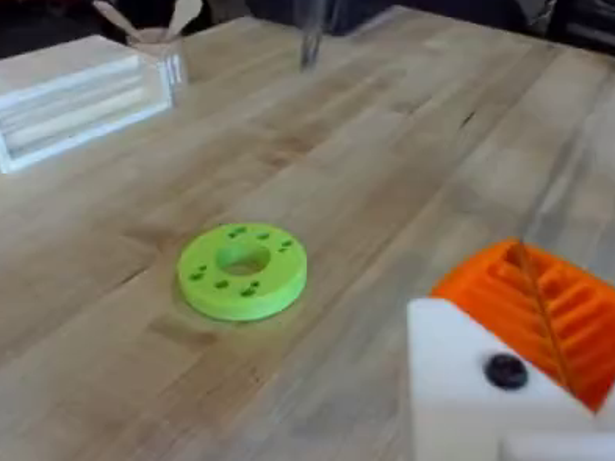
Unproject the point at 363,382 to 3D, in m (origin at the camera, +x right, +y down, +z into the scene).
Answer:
(0.035, 0.094, 0.352)

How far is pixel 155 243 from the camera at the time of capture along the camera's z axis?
46.2 centimetres

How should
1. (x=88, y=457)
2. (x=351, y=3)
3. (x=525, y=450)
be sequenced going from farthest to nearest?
(x=351, y=3) → (x=88, y=457) → (x=525, y=450)

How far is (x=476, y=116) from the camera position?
65.1cm

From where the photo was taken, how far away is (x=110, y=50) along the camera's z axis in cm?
63.9

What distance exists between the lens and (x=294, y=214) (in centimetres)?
49.2

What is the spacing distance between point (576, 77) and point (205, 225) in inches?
22.32

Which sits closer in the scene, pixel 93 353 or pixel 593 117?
pixel 93 353

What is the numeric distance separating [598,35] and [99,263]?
5.572 feet

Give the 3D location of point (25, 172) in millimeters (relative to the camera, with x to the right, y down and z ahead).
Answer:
(-247, -51, 542)

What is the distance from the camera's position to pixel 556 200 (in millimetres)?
512

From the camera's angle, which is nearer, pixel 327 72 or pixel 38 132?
pixel 38 132

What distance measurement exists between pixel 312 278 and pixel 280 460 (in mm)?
146

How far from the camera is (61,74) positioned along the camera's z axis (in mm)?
587

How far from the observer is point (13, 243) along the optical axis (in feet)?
1.518

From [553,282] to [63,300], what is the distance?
355 millimetres

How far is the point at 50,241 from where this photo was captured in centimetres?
46.4
